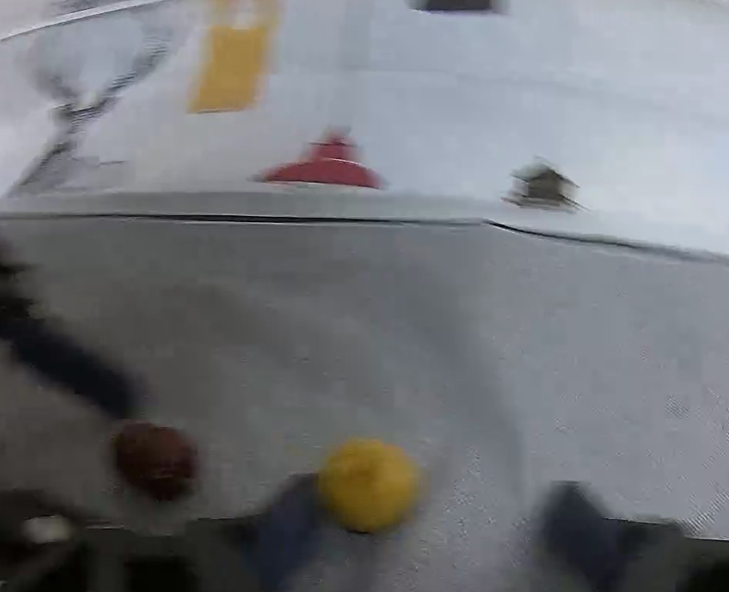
the yellow fruit at pixel (368, 483) distance to camera: 14.3 centimeters
the red fruit at pixel (156, 458) distance to camera: 16.0 centimeters
the surface at (294, 294) distance to camera: 24.4 centimeters
the surface at (353, 74) distance to camera: 37.6 centimeters
